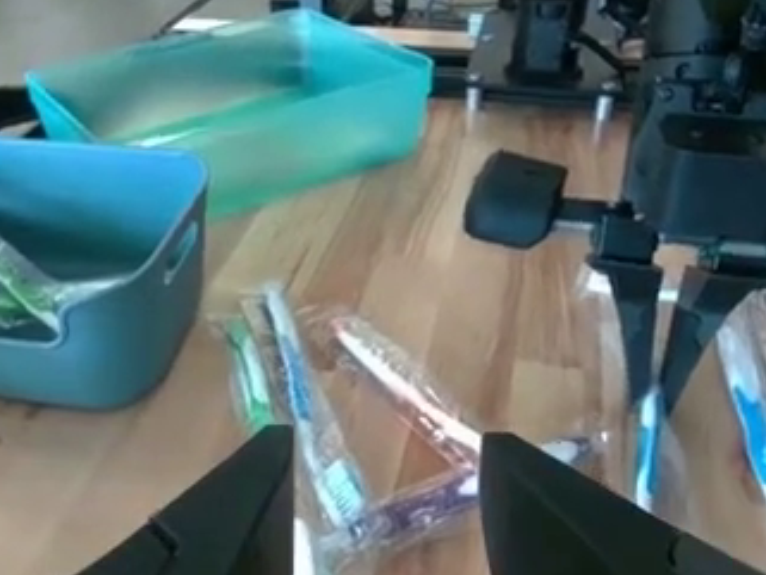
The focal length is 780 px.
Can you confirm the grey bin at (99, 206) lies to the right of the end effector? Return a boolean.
false
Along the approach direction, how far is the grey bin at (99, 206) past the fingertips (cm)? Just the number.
35.1
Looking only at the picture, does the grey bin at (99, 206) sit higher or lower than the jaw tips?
higher
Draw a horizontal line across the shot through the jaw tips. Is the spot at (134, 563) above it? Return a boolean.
false
